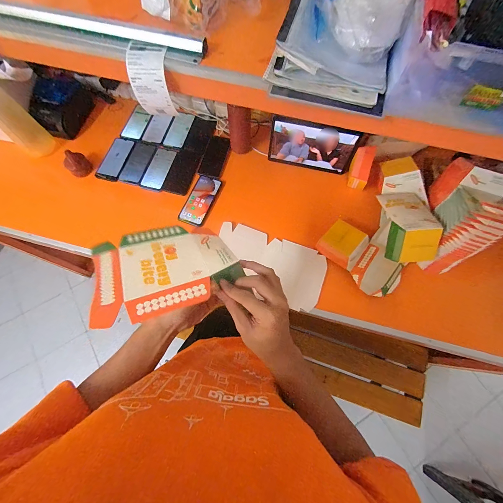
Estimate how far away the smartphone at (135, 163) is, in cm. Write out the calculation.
Edges: (148, 143), (127, 183)
Physical span parallel to the image plane ≈ 14.7 cm
Span in pixels = √((148 − 127)² + (183 − 143)²) = 45 px
Focal length ≈ 250 px
Distance = focal length × physical span ÷ span in pixels = 250 × 14.7 ÷ 45 = 81.7 cm
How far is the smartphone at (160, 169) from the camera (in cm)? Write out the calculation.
Edges: (167, 149), (149, 189)
Physical span parallel to the image plane ≈ 14.5 cm
Span in pixels = √((167 − 149)² + (189 − 149)²) = 44 px
Distance = focal length × physical span ÷ span in pixels = 250 × 14.5 ÷ 44 = 82.4 cm
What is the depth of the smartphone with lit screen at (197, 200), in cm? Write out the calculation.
Edges: (212, 178), (187, 223)
Physical span parallel to the image plane ≈ 16.0 cm
Span in pixels = √((212 − 187)² + (223 − 178)²) = 51 px
Distance = focal length × physical span ÷ span in pixels = 250 × 16.0 ÷ 51 = 78.4 cm
